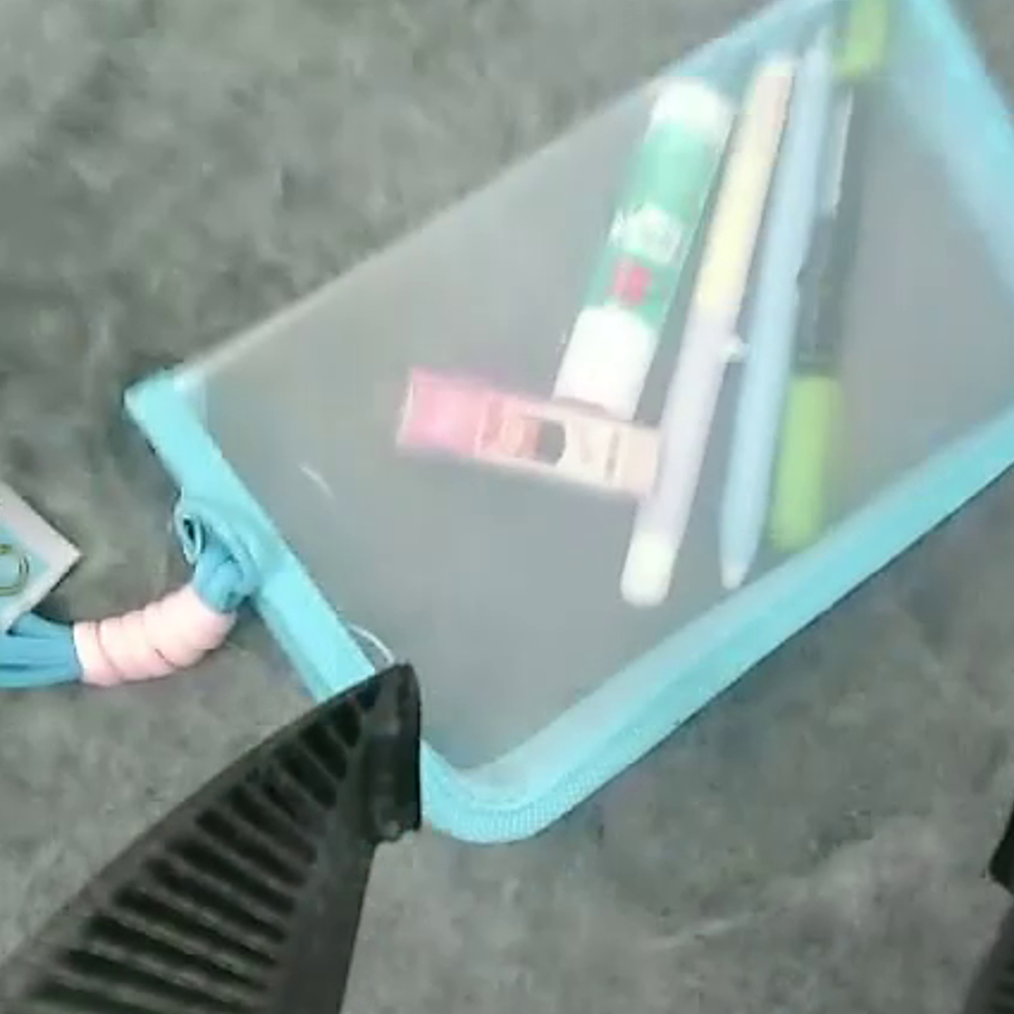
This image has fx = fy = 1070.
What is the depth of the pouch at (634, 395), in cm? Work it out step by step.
True size ≈ 13.1 cm
Edges: (502, 175), (783, 643)
Size in the image = sqrt((783 - 502)^2 + (643 - 175)^2) = 546 px
Depth = focal length * true size / size in the image = 1070 * 13.1 / 546 = 25.7 cm
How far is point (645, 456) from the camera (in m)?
0.259
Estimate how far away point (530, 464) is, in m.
0.255
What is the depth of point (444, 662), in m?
0.246
